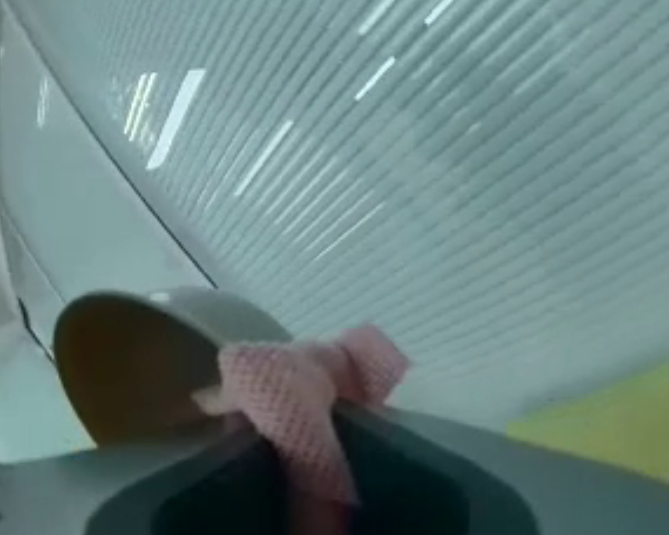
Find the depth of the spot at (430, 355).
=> about 21 inches
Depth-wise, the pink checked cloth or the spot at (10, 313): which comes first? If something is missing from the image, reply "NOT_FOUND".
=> the pink checked cloth
